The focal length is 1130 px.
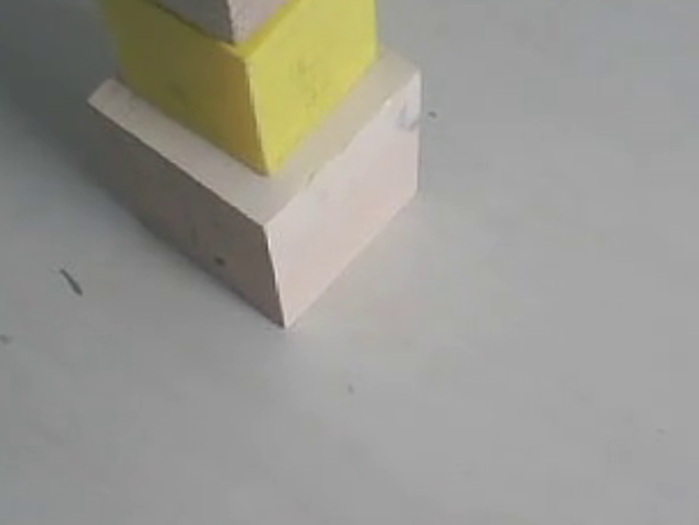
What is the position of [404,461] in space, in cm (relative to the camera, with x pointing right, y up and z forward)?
(2.0, -7.2, 40.5)

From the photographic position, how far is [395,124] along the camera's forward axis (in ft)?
1.303

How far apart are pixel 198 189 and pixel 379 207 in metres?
0.082

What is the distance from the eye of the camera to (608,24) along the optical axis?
19.58 inches

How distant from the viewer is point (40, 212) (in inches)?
18.10

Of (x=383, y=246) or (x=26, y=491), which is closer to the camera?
(x=26, y=491)

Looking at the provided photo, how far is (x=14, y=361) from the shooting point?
1.410ft

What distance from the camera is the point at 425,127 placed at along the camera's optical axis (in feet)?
1.554

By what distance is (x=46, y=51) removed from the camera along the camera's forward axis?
0.497 m

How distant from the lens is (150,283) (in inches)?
17.45

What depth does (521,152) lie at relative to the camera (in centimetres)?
46.7

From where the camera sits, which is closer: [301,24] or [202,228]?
[301,24]

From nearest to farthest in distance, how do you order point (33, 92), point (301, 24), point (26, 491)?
point (301, 24) → point (26, 491) → point (33, 92)

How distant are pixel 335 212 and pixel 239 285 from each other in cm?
5.2

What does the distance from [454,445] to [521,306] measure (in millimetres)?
63

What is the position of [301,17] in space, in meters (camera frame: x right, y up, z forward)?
(-0.013, 0.070, 0.330)

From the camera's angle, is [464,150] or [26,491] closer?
[26,491]

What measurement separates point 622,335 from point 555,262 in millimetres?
40

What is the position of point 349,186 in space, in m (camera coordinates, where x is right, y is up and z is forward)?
(0.000, 0.026, 0.396)

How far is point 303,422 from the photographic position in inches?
16.28

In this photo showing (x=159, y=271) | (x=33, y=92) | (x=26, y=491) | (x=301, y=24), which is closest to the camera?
(x=301, y=24)

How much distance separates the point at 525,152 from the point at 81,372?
19.6 centimetres

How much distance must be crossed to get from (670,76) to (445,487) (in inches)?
8.22
